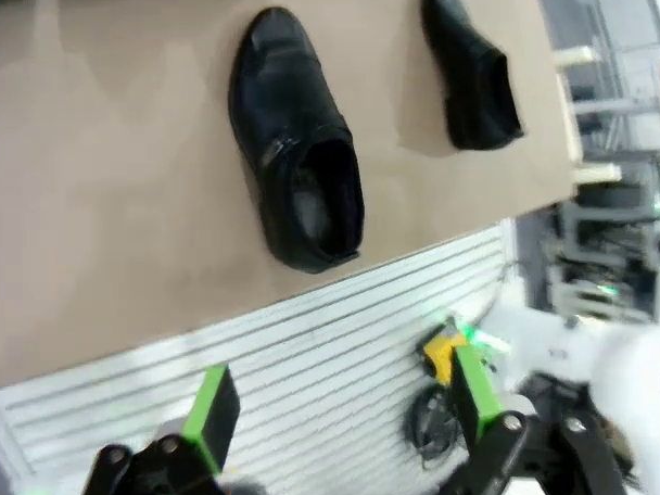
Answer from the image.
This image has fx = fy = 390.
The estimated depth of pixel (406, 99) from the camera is 19.0 inches.
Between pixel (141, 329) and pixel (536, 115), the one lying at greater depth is pixel (536, 115).
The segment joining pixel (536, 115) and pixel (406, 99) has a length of 13.3 inches.
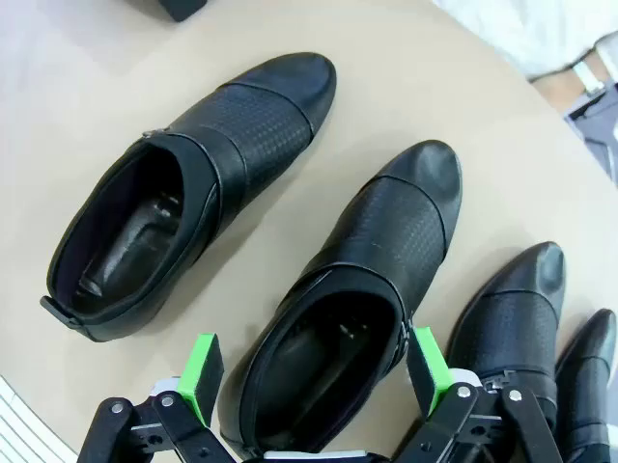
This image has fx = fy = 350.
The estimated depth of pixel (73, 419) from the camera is 8.6 inches.
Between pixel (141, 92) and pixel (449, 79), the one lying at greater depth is pixel (449, 79).
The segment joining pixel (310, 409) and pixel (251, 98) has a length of 8.1 inches.
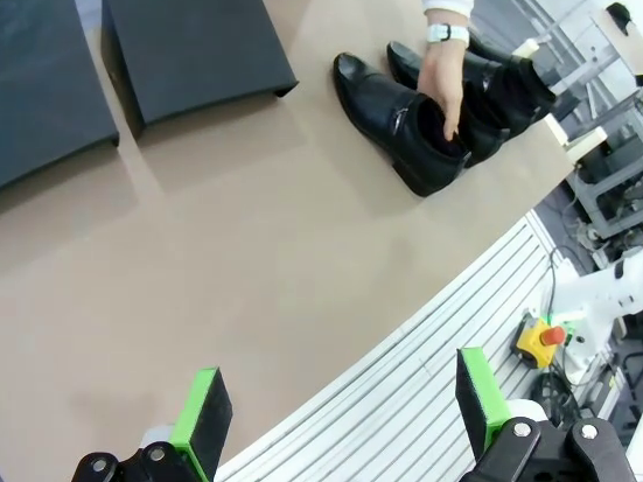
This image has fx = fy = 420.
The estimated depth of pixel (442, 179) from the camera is 23.4 inches.
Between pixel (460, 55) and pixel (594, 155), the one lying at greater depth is pixel (594, 155).
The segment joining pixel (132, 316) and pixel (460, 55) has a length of 22.1 inches.
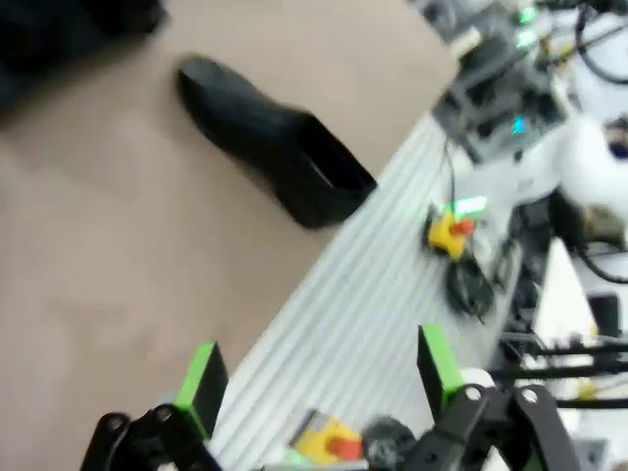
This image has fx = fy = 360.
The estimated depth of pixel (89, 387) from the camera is 10.5 inches.
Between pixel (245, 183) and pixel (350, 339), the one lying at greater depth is pixel (350, 339).
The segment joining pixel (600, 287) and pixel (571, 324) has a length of 68.8 inches.
